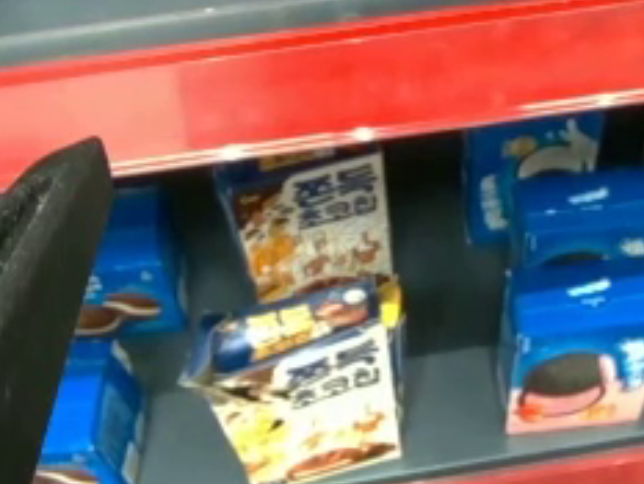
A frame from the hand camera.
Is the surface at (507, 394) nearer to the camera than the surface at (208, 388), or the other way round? surface at (208, 388)
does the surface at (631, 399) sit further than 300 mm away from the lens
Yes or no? yes
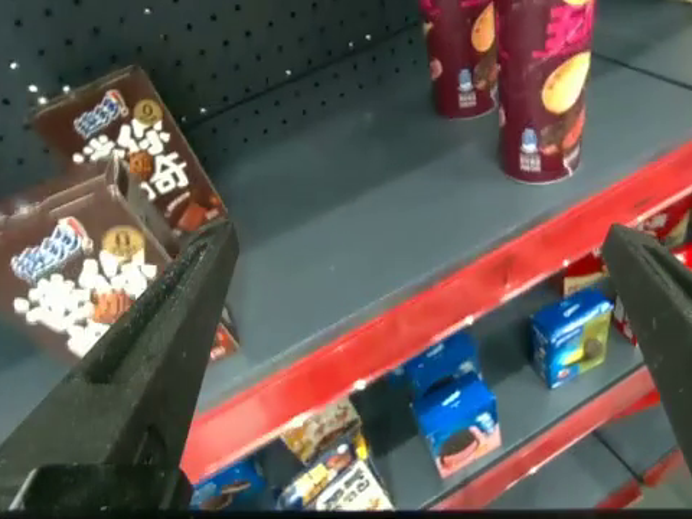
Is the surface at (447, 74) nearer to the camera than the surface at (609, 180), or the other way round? surface at (609, 180)
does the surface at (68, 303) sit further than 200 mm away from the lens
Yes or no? yes
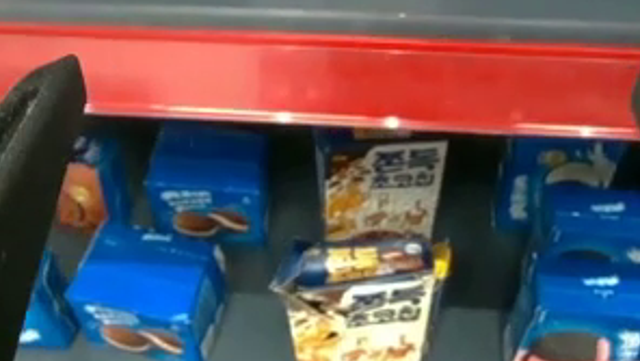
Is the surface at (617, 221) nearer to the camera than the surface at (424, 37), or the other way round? surface at (424, 37)
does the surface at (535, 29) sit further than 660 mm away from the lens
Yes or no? no
